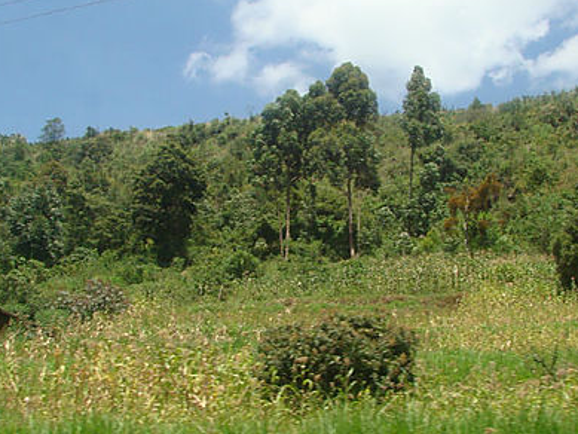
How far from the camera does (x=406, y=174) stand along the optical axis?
51.7m

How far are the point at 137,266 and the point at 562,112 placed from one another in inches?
1746

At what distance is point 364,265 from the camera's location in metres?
32.0

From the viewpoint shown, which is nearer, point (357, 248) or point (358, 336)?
point (358, 336)

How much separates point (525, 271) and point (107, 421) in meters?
23.0

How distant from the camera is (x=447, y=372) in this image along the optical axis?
29.7 feet

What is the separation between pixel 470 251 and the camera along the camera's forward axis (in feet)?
115

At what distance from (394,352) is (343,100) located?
41.6 metres

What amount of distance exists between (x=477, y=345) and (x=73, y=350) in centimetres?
783

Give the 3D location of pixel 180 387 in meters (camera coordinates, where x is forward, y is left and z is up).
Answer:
(6.67, 1.05, -1.66)

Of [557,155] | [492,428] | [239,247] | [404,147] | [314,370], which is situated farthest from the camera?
[404,147]

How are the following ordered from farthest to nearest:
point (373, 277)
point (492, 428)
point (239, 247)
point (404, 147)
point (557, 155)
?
point (404, 147), point (557, 155), point (239, 247), point (373, 277), point (492, 428)

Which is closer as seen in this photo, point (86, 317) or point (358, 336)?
point (358, 336)

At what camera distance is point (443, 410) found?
5492 millimetres

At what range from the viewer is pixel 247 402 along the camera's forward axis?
6.62 meters

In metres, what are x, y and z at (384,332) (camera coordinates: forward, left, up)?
(7.85, -1.10, -1.33)

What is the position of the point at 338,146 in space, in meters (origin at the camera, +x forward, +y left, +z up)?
(41.34, -2.99, 4.20)

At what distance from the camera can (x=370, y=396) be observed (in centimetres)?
681

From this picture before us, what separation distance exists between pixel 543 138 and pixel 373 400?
5466cm

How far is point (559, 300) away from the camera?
797 inches

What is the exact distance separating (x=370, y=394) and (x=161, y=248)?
125ft

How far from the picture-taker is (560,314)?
18.1m

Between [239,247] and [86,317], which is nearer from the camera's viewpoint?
[86,317]
